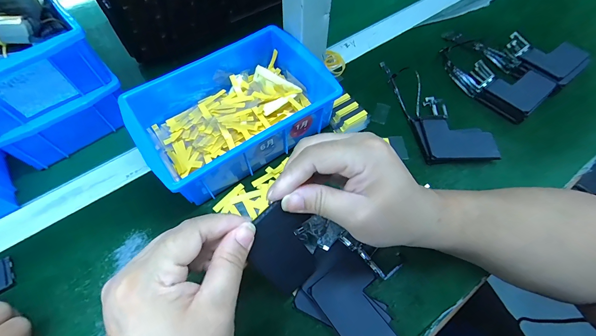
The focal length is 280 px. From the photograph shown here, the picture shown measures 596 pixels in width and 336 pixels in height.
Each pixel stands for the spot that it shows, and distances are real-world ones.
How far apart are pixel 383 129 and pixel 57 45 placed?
1.122ft

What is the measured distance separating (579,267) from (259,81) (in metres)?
0.353

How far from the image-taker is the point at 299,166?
176mm

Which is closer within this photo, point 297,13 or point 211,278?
point 211,278

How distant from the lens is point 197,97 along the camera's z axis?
34.7 cm

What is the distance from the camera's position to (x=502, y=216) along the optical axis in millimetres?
201

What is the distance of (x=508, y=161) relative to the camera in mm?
335

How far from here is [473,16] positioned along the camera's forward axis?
453 millimetres

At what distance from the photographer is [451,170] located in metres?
0.311

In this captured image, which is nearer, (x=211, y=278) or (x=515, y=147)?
(x=211, y=278)

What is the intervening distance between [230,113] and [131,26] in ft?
0.529

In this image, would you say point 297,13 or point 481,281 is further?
point 297,13

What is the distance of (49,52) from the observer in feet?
0.815

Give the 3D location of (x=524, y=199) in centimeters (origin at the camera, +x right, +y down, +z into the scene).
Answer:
(18.2, 2.5, 22.3)

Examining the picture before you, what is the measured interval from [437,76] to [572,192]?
0.709 ft

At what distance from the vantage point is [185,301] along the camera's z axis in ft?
0.455

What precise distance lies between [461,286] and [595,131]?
0.299 m

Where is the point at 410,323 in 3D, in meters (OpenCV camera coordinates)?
(0.097, 0.134, 0.239)

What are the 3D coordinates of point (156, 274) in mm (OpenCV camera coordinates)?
(-69, 52, 135)

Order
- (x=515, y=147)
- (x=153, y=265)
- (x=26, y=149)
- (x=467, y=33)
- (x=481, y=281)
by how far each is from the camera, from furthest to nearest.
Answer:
(x=467, y=33) > (x=515, y=147) > (x=26, y=149) > (x=481, y=281) > (x=153, y=265)

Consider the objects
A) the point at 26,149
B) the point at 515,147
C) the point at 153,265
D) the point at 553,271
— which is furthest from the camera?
the point at 515,147

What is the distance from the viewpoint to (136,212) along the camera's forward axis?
29.2 centimetres

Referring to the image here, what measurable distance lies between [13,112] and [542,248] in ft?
1.531
